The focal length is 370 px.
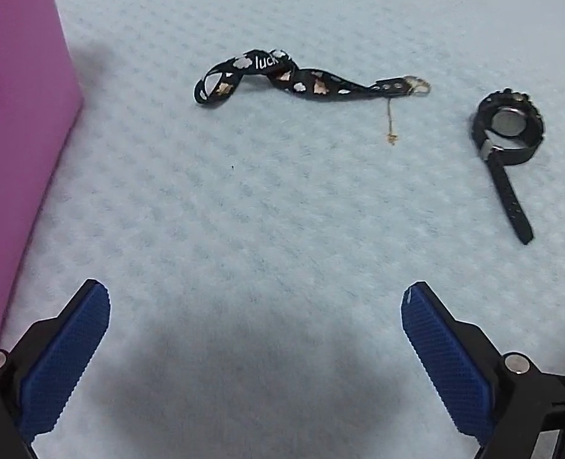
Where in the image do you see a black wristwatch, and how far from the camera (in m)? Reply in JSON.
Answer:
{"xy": [506, 133], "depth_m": 0.290}

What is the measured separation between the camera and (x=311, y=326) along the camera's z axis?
0.22m

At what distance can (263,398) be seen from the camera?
19.5 cm

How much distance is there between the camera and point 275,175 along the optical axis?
26.3 cm

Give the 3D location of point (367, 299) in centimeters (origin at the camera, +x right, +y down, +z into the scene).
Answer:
(5.3, 4.4, 22.5)

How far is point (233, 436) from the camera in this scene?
0.605 ft

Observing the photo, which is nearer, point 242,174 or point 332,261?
point 332,261

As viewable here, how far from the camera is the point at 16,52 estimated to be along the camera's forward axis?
0.17 metres

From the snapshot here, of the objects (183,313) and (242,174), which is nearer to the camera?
(183,313)

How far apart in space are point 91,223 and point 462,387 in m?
0.24

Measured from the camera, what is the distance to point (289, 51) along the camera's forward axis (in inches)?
12.88

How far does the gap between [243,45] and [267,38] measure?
2.7 cm

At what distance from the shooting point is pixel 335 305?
8.76 inches

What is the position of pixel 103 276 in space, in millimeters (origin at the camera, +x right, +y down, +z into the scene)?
(-115, 34, 221)

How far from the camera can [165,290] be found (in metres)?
0.22

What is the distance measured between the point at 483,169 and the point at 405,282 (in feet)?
0.43

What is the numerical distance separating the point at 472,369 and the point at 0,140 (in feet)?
0.82

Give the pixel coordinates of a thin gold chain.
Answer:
(390, 122)

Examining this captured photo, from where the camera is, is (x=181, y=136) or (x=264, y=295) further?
(x=181, y=136)
